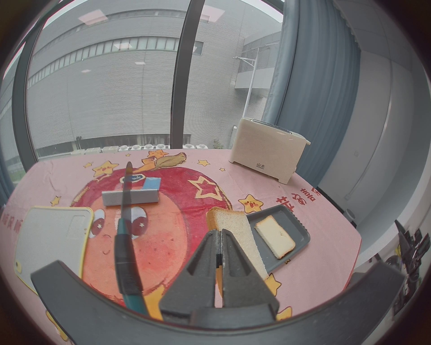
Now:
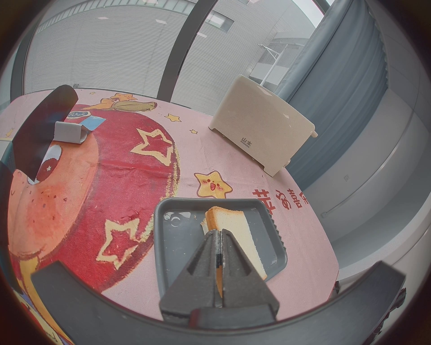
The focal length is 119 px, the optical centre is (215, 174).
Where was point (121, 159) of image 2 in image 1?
[193, 204]
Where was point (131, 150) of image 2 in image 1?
[195, 196]
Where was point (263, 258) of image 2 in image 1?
[294, 238]
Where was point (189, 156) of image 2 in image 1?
[229, 189]
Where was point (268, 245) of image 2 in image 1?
[295, 230]
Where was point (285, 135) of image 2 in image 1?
[286, 153]
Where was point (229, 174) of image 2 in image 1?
[257, 193]
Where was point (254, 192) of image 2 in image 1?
[277, 200]
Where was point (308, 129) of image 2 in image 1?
[301, 142]
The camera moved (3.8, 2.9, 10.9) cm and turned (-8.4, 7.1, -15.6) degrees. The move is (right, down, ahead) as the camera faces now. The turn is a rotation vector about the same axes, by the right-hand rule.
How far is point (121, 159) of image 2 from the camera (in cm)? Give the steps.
Same point in image 1: (193, 204)
Lens distortion: too large to triangulate
Estimated depth ≈ 13.0 cm
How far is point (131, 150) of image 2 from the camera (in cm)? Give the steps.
Same point in image 1: (195, 196)
Lens distortion: too large to triangulate
Estimated depth ≈ 14.8 cm
